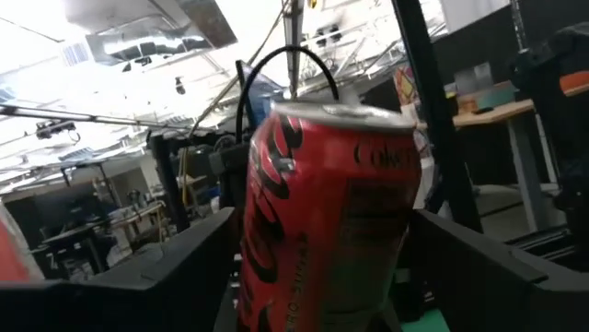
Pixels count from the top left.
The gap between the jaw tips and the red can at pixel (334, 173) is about 3.0 cm.
